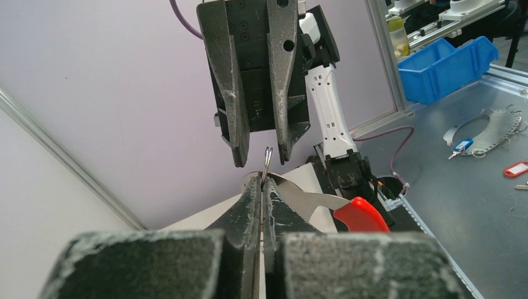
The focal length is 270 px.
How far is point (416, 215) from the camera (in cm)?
53.4
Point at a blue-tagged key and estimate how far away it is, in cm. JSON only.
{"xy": [462, 146], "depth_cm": 60.6}
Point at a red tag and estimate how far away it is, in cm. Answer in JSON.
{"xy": [513, 174], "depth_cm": 50.4}
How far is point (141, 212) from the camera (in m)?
0.997
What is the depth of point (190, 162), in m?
0.912
